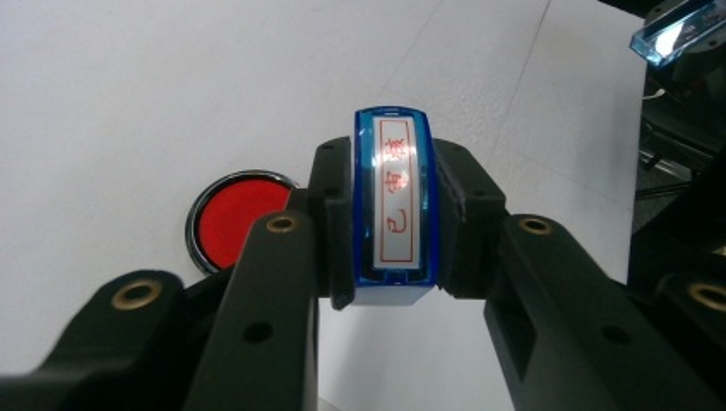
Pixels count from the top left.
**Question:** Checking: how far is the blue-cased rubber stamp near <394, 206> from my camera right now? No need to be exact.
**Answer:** About 0.09 m.

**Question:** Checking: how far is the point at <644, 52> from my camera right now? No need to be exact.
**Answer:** About 0.20 m.

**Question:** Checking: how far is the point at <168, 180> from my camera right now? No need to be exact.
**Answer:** About 0.21 m.

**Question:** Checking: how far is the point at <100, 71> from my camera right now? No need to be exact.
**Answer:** About 0.24 m.

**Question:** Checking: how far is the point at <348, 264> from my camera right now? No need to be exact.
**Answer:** About 0.09 m.

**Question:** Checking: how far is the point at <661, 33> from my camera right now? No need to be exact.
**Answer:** About 0.19 m.

